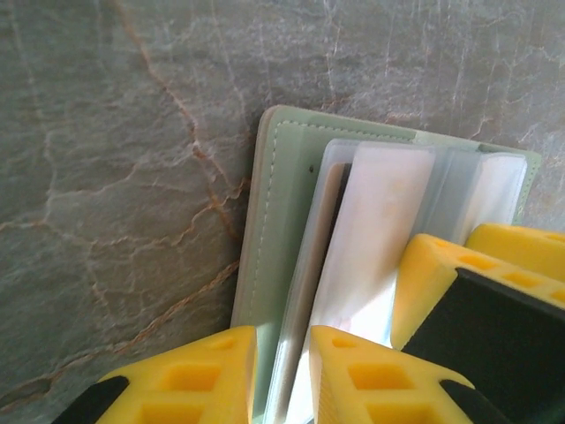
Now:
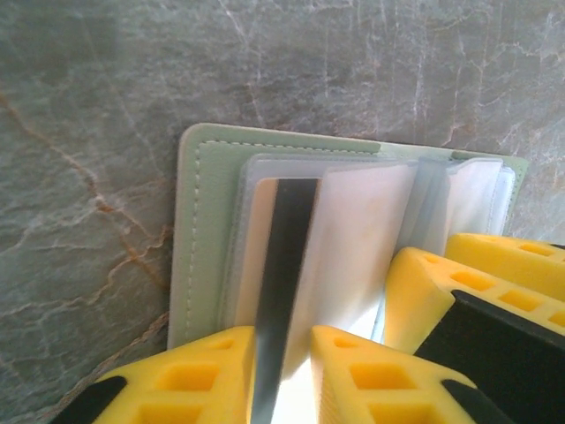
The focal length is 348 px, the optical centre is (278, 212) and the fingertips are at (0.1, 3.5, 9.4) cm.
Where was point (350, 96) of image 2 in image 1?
[404, 78]
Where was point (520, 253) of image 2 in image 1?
[546, 242]
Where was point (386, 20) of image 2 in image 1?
[440, 12]
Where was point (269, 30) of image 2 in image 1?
[349, 8]
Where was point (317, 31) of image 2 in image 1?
[385, 14]
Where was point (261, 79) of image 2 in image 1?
[337, 53]
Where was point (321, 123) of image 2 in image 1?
[379, 100]
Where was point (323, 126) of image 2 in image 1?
[380, 103]
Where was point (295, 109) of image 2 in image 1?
[359, 84]
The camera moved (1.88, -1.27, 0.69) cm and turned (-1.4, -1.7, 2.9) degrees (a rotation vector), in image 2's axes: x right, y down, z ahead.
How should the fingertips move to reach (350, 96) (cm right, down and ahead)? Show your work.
In image 1: (404, 78)
Lens distortion: small
Without the rotation = (404, 78) rotated by (1.4, 1.7, -2.9) degrees = (410, 60)
Parallax in x = 410 - 350 = 60 px
Pixels from centre = 410 - 278 = 132 px
Depth = (focal length * move right - pixels from centre * move ahead) / parallax = (348 * 1.88 - 132 * 0.69) / 60 = (654.24 - 91.08) / 60 = 563.16 / 60 = 9.4 cm
Right of the camera = (x - centre x) * depth / focal length = (350 - 278) * 9.4 / 348 = 1.9 cm
Down from the camera = (y - centre y) * depth / focal length = (96 - 212) * 9.4 / 348 = -3.1 cm
Offset = (right, down, depth) - fingertips = (1.9, -3.1, 9.4) - (0.1, 3.5, 9.4) = (1.8, -6.6, 0.0) cm
If I closed now, would that point be between the fingertips? no
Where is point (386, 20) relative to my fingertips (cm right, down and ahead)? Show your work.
In image 1: (440, 12)
Lens distortion: small
Without the rotation = (440, 12) rotated by (1.4, 1.7, -2.9) degrees = (444, -11)
Parallax in x = 444 - 386 = 58 px
Pixels from centre = 444 - 278 = 166 px
Depth = (focal length * move right - pixels from centre * move ahead) / parallax = (348 * 1.88 - 166 * 0.69) / 58 = (654.24 - 114.54) / 58 = 539.7 / 58 = 9.3 cm
Right of the camera = (x - centre x) * depth / focal length = (386 - 278) * 9.3 / 348 = 2.9 cm
Down from the camera = (y - centre y) * depth / focal length = (20 - 212) * 9.3 / 348 = -5.1 cm
Offset = (right, down, depth) - fingertips = (2.9, -5.1, 9.3) - (0.1, 3.5, 9.4) = (2.8, -8.6, -0.1) cm
If I closed now, would that point be between the fingertips? no
